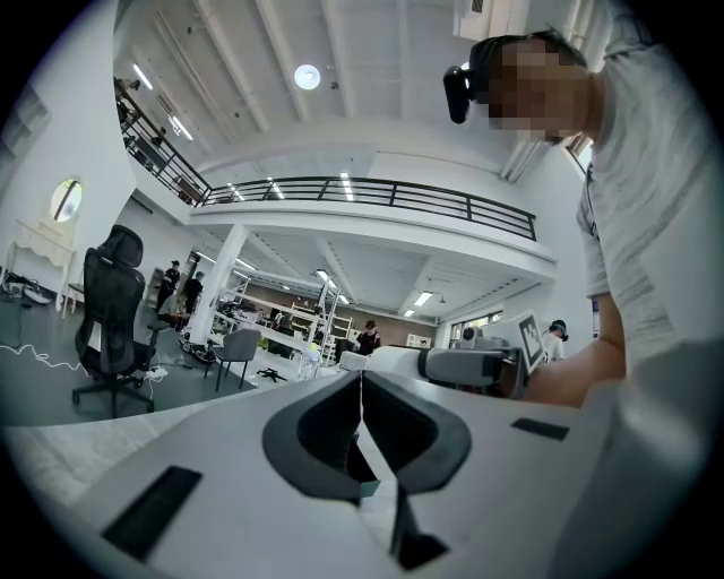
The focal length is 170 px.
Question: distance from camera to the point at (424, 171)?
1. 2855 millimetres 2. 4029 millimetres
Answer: 1

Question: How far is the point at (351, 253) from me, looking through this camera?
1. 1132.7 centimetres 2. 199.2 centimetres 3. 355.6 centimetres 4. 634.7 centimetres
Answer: 3

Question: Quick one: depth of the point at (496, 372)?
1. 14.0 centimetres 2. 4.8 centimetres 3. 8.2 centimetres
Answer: 1

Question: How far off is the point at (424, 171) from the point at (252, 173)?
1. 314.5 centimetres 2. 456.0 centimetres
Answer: 2

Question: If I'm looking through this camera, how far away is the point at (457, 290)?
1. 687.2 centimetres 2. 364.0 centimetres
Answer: 2

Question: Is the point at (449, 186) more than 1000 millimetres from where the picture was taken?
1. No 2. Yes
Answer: 2

